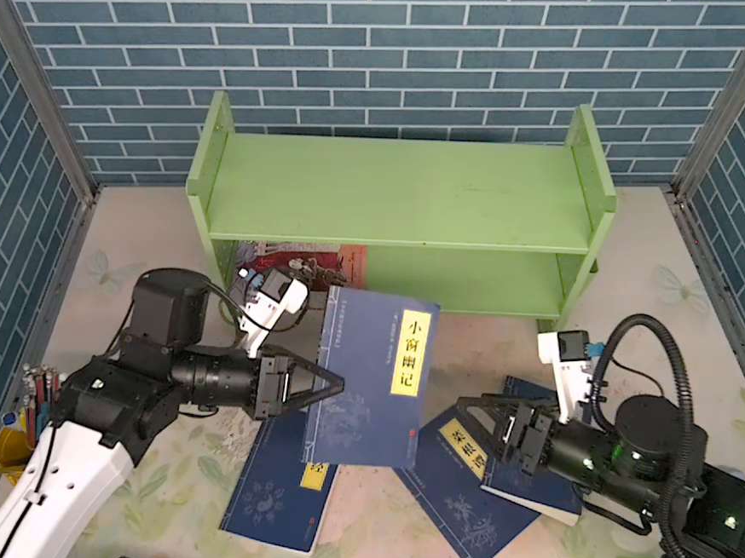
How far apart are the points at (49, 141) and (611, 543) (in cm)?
113.0
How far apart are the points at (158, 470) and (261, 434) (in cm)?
15.0
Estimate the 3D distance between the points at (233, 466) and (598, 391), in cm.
52.4
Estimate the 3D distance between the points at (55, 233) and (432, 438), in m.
0.799
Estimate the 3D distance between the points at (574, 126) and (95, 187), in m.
0.936
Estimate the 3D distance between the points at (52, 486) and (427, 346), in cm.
38.6
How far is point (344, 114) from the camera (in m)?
1.154
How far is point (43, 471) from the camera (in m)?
0.470
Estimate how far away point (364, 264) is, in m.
0.955
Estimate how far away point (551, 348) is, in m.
0.641
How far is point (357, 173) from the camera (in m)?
0.882
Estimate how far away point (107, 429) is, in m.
0.494
